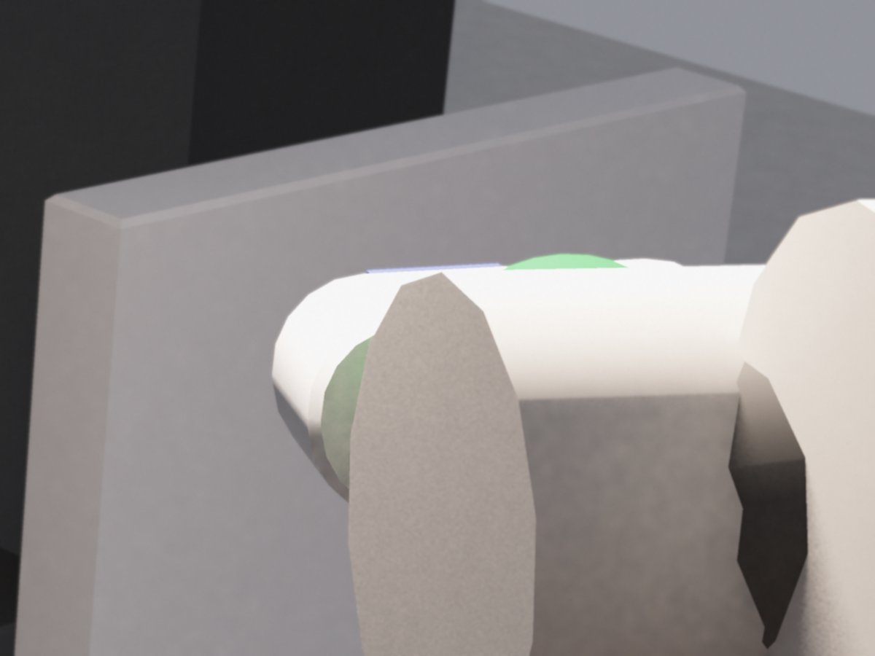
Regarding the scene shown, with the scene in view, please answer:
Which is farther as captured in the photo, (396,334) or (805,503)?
(396,334)

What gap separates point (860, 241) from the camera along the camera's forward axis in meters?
0.593

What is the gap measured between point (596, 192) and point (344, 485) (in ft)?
4.725

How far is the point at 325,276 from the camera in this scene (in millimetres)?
2024

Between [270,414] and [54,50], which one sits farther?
[54,50]

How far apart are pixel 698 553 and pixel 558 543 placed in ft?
0.090

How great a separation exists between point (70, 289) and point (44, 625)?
0.667ft

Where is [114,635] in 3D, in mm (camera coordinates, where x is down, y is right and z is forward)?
(175, -183, 1971)

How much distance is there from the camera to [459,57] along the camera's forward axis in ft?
19.153

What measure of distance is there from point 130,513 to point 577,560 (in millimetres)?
1356

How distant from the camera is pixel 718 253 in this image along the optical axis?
2.336 m

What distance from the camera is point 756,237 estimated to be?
499.8 cm

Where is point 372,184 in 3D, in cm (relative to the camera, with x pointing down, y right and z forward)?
(-8.4, -3.8, 203.3)

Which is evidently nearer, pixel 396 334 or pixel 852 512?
pixel 852 512

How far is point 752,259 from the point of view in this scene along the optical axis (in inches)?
192.78

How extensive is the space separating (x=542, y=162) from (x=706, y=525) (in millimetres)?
1542

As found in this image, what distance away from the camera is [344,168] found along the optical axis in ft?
6.634

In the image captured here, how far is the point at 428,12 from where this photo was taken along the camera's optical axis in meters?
3.453

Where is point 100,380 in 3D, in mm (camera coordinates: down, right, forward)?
(29, -186, 1912)

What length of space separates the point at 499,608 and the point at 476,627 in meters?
0.012

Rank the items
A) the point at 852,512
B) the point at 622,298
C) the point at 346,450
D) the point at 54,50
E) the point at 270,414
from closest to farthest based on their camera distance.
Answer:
the point at 852,512
the point at 622,298
the point at 346,450
the point at 270,414
the point at 54,50

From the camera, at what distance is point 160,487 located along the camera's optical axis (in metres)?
1.965

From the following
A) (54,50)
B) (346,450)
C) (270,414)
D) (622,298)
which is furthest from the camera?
(54,50)
